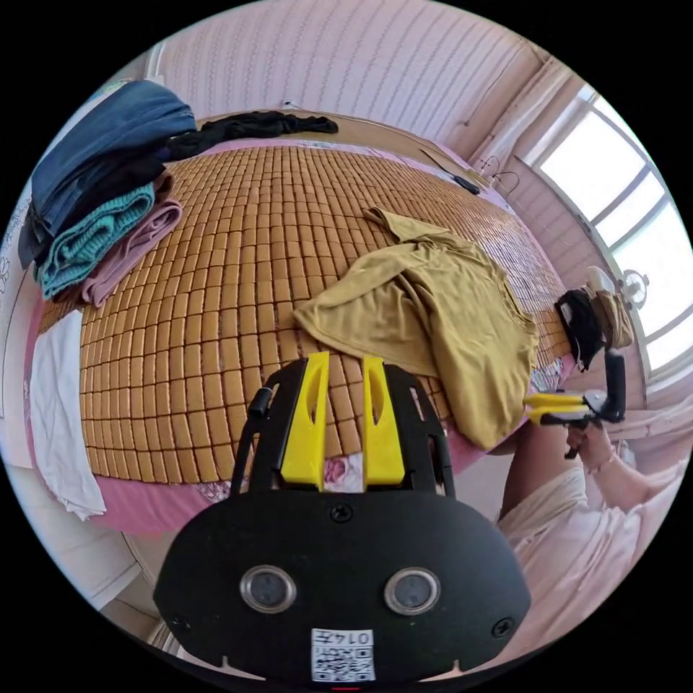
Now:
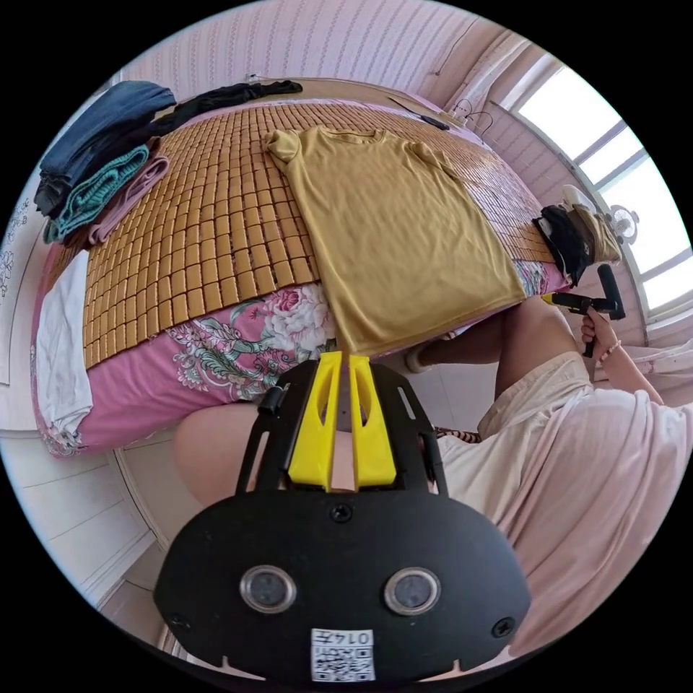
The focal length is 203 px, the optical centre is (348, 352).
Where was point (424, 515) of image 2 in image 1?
on the gripper
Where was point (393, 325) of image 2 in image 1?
hidden
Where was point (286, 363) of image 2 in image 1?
hidden
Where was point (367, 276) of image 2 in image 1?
hidden
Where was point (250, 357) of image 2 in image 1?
hidden
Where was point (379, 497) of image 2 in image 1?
on the gripper
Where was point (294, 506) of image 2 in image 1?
on the gripper
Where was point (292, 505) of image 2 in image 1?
on the gripper
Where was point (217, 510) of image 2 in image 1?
on the gripper
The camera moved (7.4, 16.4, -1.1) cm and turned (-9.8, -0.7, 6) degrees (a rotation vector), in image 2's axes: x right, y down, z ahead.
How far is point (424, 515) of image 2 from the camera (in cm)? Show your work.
In image 1: it moves with the camera, so can't triangulate
Estimated depth ≈ 4.4 cm
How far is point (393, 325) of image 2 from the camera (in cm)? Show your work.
In image 1: hidden, so can't triangulate
Estimated depth ≈ 28.0 cm
